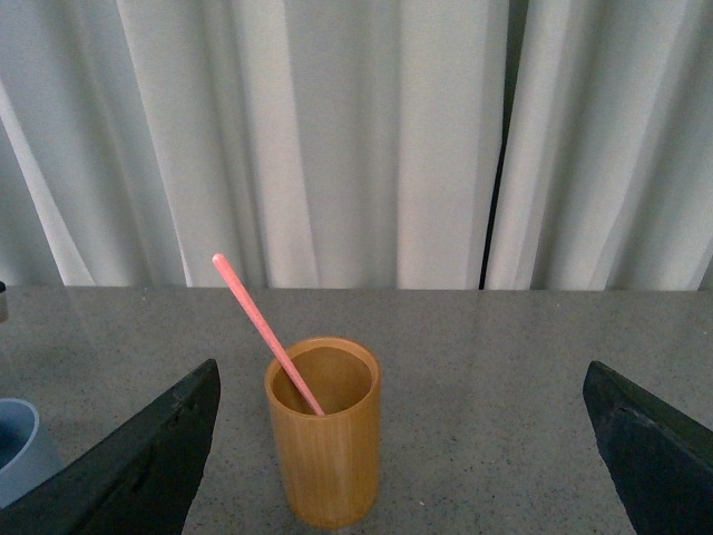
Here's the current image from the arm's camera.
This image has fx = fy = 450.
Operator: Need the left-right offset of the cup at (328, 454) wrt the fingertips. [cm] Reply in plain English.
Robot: The side offset from the fingertips to the cup at (328, 454) works out to 2.8 centimetres to the left.
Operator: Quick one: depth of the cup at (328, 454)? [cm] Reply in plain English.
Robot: Looking through the camera, the cup at (328, 454) is about 29.2 centimetres away.
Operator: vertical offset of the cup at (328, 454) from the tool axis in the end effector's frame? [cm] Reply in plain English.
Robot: In the wrist camera image, the vertical offset of the cup at (328, 454) from the gripper's pointing line is 18.0 centimetres down.
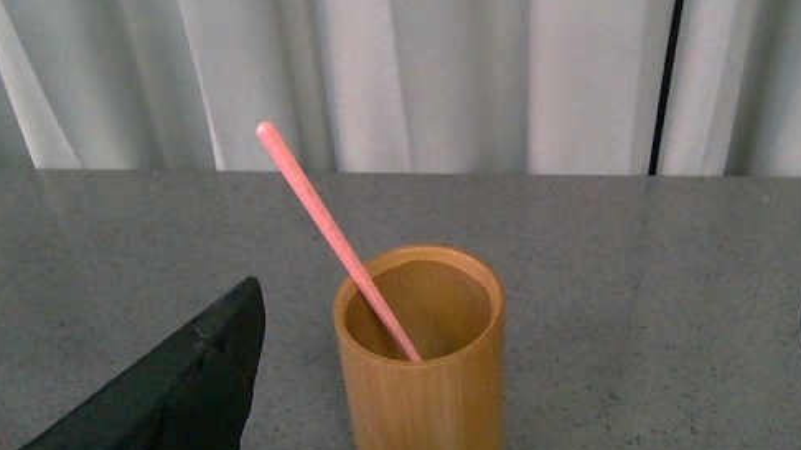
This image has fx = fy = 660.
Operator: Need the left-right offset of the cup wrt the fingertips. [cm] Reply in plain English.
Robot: The side offset from the fingertips to the cup works out to 2.6 centimetres to the left.
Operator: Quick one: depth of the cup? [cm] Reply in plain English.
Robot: Looking through the camera, the cup is about 29.2 centimetres away.
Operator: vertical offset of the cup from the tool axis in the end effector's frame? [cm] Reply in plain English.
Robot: In the wrist camera image, the vertical offset of the cup from the gripper's pointing line is 18.0 centimetres down.
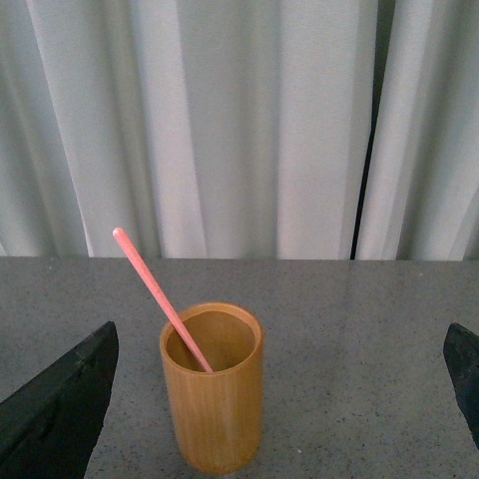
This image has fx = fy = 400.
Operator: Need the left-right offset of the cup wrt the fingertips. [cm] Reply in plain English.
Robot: The side offset from the fingertips to the cup works out to 2.6 centimetres to the left.
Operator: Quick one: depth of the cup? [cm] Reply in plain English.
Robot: Looking through the camera, the cup is about 29.2 centimetres away.
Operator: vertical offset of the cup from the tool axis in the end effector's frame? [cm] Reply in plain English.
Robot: In the wrist camera image, the vertical offset of the cup from the gripper's pointing line is 18.0 centimetres down.
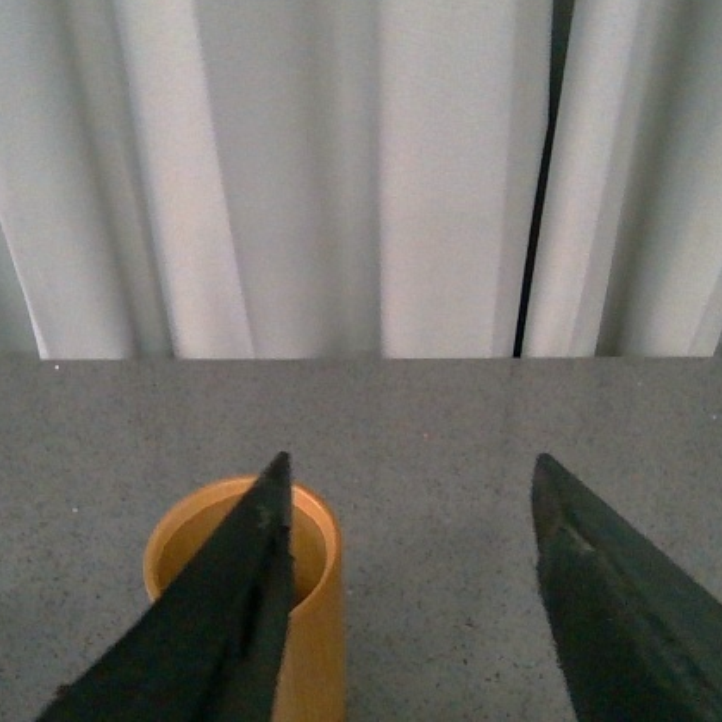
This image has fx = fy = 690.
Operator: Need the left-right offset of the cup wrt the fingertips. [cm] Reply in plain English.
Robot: The side offset from the fingertips to the cup works out to 1.6 centimetres to the left.
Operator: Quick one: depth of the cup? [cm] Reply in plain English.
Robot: Looking through the camera, the cup is about 29.9 centimetres away.
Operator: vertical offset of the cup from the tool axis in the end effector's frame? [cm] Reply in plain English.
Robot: In the wrist camera image, the vertical offset of the cup from the gripper's pointing line is 22.4 centimetres down.
